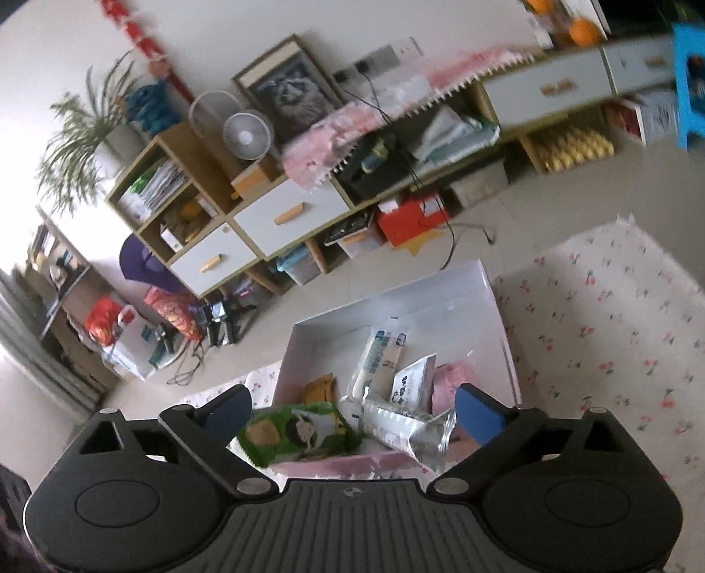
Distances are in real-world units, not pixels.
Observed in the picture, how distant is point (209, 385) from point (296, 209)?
0.736 m

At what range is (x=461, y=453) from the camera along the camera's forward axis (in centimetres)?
22.8

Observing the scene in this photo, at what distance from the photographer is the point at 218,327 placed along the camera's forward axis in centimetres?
134.7

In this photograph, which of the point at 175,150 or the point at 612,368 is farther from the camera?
the point at 175,150

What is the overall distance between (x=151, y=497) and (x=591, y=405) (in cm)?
28.5

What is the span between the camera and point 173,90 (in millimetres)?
1010

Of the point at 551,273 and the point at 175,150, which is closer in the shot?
the point at 551,273

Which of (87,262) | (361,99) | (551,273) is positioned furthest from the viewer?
(87,262)

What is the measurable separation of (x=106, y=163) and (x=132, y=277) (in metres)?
0.507

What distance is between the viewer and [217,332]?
4.419ft

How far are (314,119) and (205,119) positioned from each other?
410mm

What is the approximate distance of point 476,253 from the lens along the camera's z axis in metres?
0.892

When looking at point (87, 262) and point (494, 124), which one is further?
point (87, 262)

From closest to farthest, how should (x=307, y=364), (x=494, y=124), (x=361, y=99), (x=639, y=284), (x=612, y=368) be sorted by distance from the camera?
(x=612, y=368) → (x=639, y=284) → (x=307, y=364) → (x=494, y=124) → (x=361, y=99)

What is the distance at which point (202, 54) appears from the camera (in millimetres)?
944

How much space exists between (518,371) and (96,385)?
2616 millimetres

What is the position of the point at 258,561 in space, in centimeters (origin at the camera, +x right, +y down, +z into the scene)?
(-1.4, 3.9, 3.4)

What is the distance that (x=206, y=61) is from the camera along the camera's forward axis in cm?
96.3

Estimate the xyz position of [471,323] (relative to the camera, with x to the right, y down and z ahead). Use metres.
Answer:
(0.126, 0.038, 0.338)

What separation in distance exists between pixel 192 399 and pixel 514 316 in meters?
0.529

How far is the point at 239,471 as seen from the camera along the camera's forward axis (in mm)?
58

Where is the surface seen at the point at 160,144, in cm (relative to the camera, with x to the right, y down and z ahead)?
(-62.7, -47.4, 90.1)

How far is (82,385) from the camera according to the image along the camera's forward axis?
1.752 m
